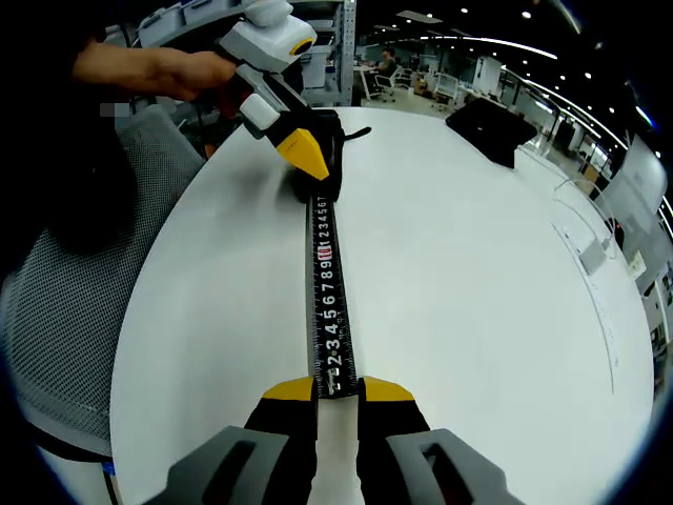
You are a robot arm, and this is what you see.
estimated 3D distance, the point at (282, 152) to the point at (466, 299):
201 millimeters
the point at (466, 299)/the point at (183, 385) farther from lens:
The point at (466, 299)
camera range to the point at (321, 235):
179 millimeters
